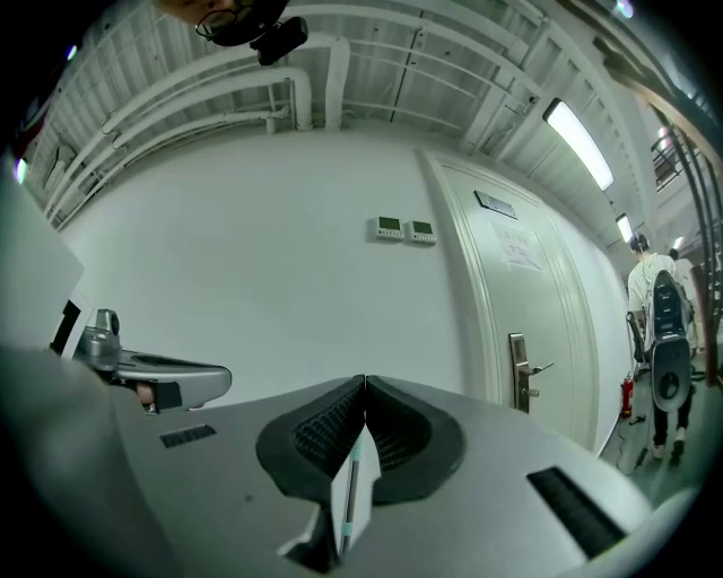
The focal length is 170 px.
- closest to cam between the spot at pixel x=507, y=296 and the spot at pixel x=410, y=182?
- The spot at pixel x=507, y=296.
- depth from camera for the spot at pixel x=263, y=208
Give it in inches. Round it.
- 19 inches.
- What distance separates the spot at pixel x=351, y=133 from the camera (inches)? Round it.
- 30 inches.
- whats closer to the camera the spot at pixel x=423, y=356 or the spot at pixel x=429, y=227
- The spot at pixel x=423, y=356.
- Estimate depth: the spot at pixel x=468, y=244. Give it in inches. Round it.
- 21 inches.
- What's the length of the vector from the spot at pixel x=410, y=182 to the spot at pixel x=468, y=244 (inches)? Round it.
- 14 inches.
